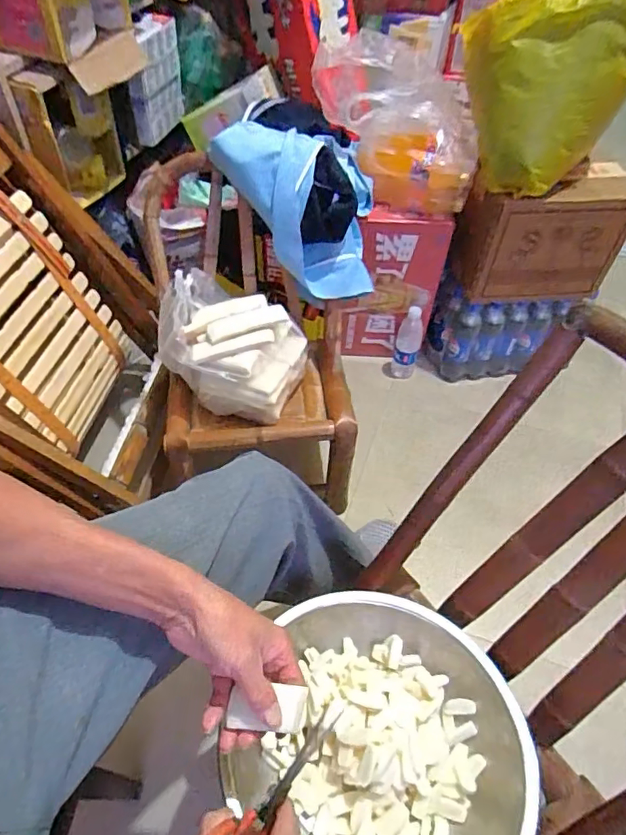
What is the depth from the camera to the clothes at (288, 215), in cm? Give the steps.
Opposite edges: (247, 119), (365, 296)
Real size parallel to the image plane ≈ 38.5 cm
Apparent size = sqrt((365 - 247)^2 + (296 - 119)^2) = 213 px
Focal length ≈ 510 px
Depth = focal length * real size / apparent size = 510 * 38.5 / 213 = 92.2 cm
